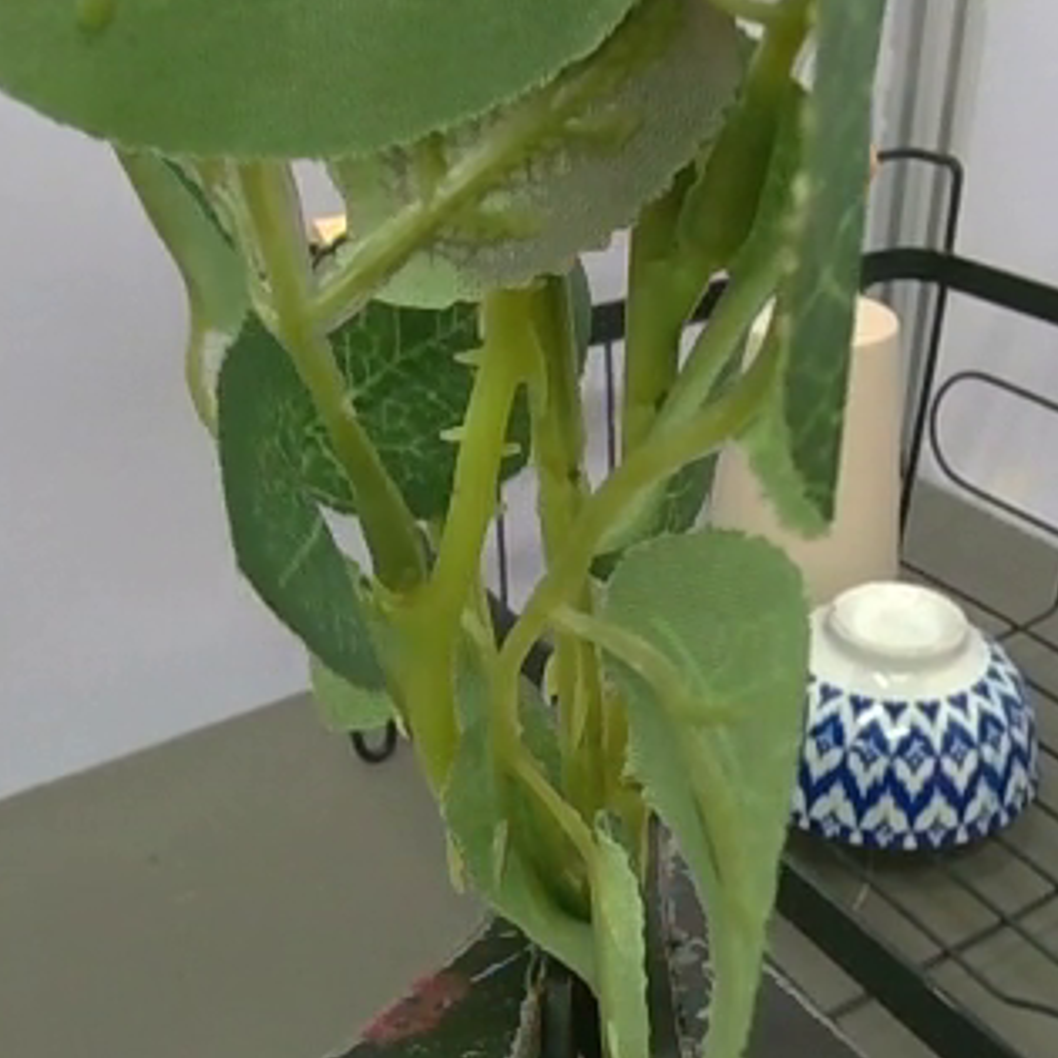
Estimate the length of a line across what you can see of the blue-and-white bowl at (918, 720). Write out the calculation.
True size ~ 9.1 cm
Edge pixels: (907, 849), (937, 595)
Apparent size = sqrt((937 - 907)**2 + (849 - 595)**2) = 256 px
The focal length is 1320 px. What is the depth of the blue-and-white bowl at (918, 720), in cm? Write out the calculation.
Distance = focal length * true size / apparent size = 1320 * 9.1 / 256 = 46.9 cm
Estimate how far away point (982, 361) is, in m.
0.656
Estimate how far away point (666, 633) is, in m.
0.083
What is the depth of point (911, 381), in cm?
66.3
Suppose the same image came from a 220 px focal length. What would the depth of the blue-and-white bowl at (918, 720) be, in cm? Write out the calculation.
Distance = focal length * true size / apparent size = 220 * 9.1 / 256 = 7.8 cm
